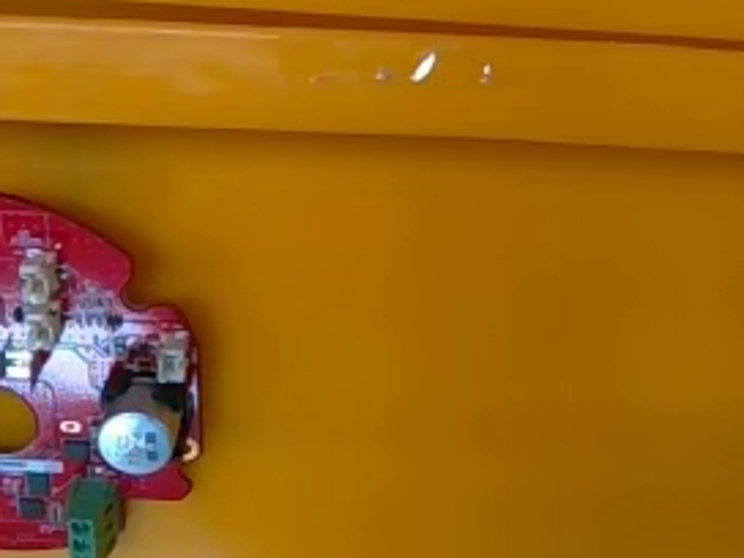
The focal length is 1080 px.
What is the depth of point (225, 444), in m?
0.25
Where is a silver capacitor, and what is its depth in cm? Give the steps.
Position in the image: (138, 430)
Edge pixels: (111, 399), (166, 464)
Span in pixels = √((166 - 111)² + (464 - 399)²) = 85 px
Actual span ≈ 1.7 cm
Depth = focal length × actual span / span in pixels = 1080 × 1.7 / 85 = 21.6 cm
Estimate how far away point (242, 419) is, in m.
0.25
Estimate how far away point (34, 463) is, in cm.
24.3
